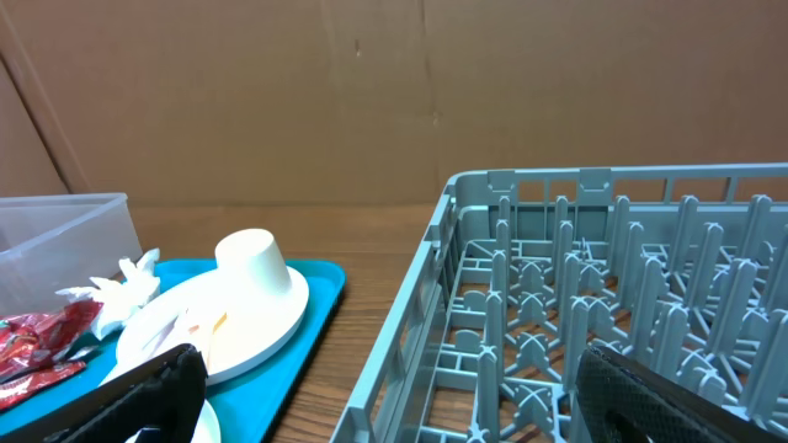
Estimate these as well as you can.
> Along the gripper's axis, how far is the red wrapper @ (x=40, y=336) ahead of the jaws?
Around 222 mm to go.
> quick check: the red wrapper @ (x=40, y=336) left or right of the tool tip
Looks like left.
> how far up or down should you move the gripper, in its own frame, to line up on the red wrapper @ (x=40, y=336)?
Go 186 mm down.
